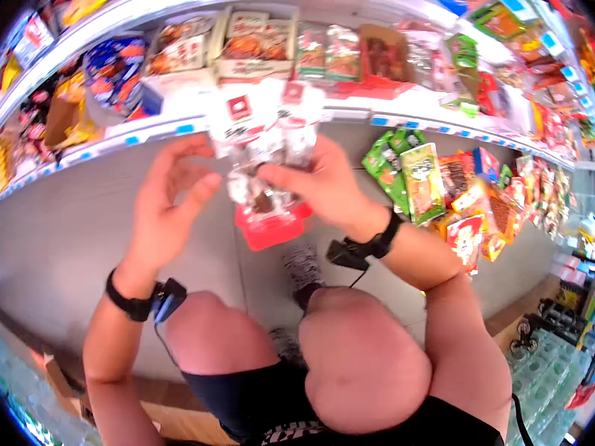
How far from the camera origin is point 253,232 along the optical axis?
266 mm

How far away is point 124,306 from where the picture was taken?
0.668ft

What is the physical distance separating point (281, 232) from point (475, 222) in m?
0.737

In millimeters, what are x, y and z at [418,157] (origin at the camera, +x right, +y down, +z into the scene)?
(376, -204, 619)

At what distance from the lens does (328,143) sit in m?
0.241

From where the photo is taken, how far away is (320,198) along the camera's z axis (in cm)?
24.5

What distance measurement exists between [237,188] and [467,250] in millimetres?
808

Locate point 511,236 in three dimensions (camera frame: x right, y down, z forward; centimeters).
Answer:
(92.1, 6.4, 65.4)

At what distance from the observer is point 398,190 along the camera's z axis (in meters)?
0.647

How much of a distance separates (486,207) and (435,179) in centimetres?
25.5

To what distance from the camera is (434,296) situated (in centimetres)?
30.3

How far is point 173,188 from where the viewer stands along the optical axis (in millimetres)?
241

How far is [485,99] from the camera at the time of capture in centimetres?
44.2

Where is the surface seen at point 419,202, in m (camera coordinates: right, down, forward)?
(0.396, -0.064, 0.664)

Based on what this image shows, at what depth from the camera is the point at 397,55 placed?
1.401ft

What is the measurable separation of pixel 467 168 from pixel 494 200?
7.26 inches
